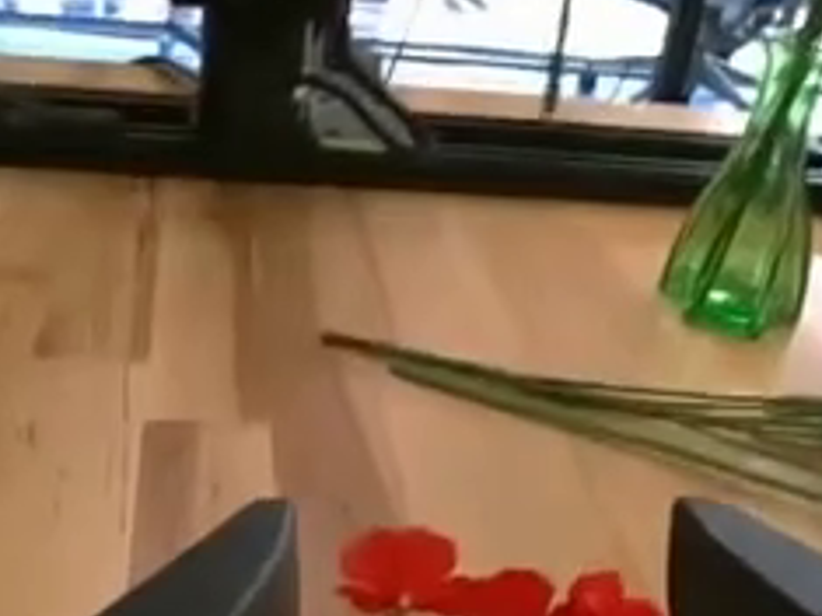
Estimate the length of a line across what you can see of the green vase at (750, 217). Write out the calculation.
Real span ~ 12.8 cm
Edge pixels: (723, 329), (796, 37)
Apparent span = sqrt((796 - 723)**2 + (329 - 37)**2) = 301 px
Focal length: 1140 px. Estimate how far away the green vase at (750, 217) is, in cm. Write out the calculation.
Depth = focal length * real span / apparent span = 1140 * 12.8 / 301 = 48.5 cm
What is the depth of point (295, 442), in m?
0.396
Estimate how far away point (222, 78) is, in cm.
56.5
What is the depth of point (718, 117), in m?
0.738
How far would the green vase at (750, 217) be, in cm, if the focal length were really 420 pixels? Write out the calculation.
Depth = focal length * real span / apparent span = 420 * 12.8 / 301 = 17.9 cm
